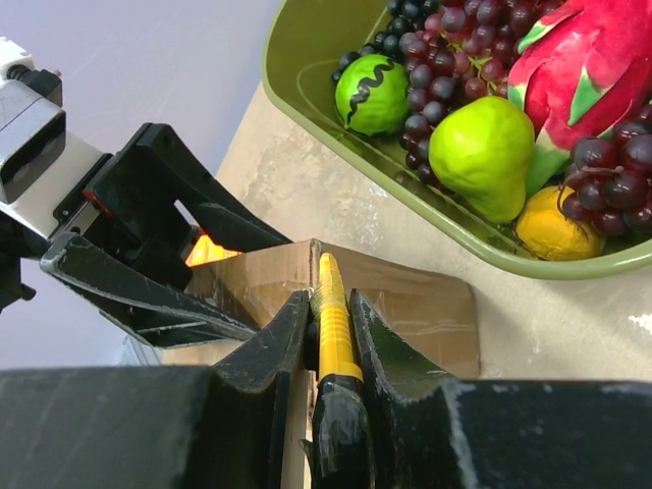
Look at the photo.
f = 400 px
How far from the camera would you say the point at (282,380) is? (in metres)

0.073

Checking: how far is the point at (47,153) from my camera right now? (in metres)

0.195

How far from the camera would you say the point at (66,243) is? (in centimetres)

19.5

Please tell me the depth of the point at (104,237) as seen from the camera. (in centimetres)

23.8

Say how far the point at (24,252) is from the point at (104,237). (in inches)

3.0

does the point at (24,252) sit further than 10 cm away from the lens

Yes.

